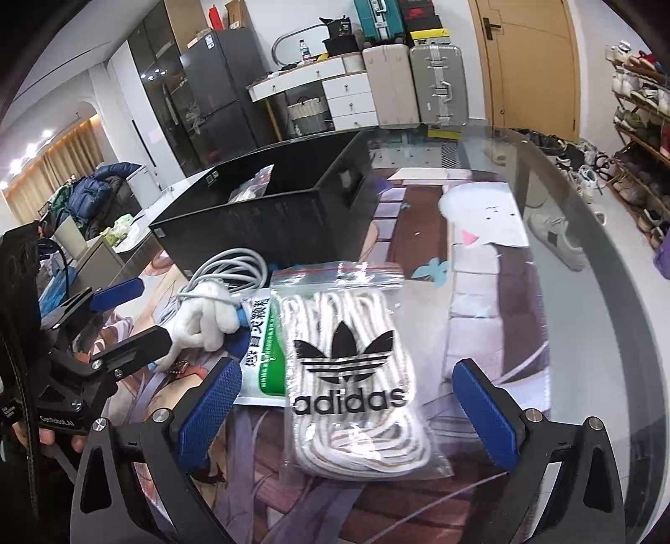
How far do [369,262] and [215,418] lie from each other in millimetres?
145

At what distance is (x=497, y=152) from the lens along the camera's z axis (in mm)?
330

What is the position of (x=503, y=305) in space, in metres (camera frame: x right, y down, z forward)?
(0.096, 0.009, 0.139)

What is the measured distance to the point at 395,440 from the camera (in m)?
0.087

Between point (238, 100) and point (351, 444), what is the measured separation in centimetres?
243.3

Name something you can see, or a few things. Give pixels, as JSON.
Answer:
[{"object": "lace bag", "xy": [348, 368]}]

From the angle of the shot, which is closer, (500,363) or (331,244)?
(500,363)

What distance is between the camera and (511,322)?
0.426ft

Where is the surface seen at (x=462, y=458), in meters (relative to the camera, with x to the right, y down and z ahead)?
(0.052, 0.077, 0.091)

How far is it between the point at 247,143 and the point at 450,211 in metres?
2.373

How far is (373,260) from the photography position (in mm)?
189

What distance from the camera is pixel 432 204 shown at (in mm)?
224

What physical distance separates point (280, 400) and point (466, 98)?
6.192 feet

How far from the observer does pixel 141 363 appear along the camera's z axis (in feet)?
0.331

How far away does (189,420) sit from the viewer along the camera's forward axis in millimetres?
63

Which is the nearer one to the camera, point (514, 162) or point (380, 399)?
point (380, 399)

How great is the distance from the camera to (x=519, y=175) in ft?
0.871

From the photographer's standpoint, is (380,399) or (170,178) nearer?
(380,399)
